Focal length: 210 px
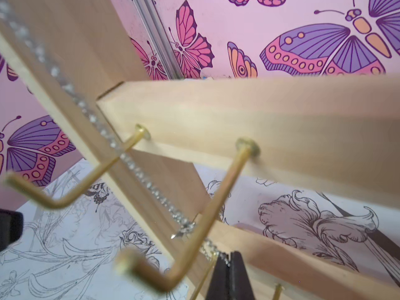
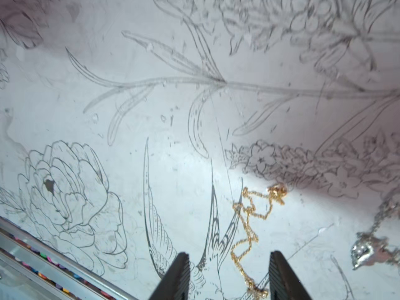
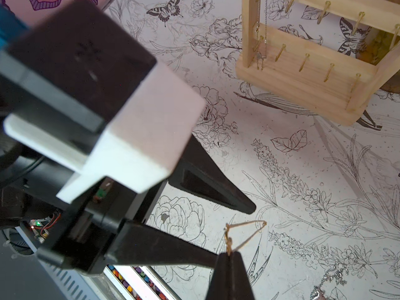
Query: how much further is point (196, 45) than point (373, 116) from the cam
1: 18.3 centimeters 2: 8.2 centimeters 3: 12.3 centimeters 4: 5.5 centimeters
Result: 3
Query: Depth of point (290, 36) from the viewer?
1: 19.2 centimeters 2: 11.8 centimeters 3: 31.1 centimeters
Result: 3
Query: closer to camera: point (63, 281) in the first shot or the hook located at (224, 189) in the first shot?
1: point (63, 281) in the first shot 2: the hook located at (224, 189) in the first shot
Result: 2
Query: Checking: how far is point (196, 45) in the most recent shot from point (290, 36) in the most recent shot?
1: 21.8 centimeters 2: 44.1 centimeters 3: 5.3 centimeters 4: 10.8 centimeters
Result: 1
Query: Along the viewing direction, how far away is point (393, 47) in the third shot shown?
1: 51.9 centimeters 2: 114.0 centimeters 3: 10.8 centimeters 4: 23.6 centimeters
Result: 4
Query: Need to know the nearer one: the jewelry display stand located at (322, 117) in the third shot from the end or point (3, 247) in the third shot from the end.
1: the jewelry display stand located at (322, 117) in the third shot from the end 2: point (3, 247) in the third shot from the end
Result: 1
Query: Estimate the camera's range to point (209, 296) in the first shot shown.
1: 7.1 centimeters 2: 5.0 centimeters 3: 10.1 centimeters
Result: 1
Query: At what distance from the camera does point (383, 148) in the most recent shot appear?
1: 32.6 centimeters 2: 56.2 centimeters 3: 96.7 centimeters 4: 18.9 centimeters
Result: 1
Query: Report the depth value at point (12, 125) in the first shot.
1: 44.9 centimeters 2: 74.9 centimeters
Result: 1
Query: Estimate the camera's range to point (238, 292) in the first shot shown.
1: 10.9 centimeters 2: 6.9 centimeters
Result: 2
